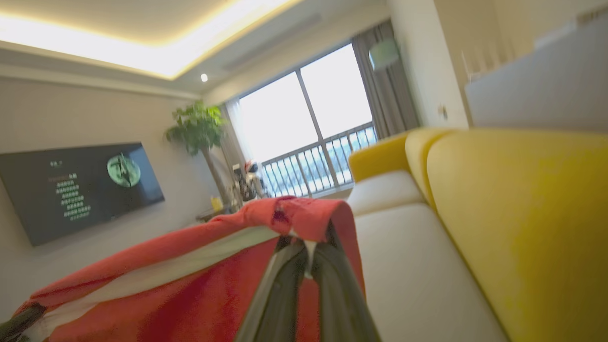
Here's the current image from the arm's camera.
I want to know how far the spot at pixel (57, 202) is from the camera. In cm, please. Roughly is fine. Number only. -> 177
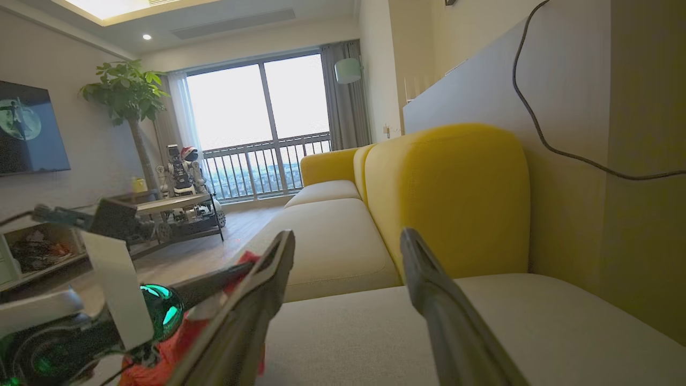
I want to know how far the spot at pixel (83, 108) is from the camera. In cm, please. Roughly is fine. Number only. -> 236
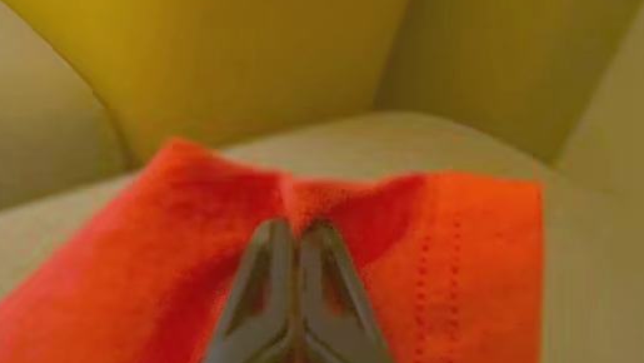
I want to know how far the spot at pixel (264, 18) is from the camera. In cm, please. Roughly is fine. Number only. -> 51
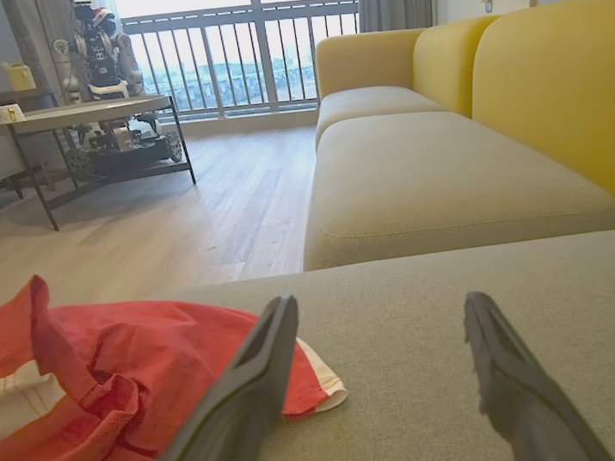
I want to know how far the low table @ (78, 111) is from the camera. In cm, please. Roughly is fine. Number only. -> 187
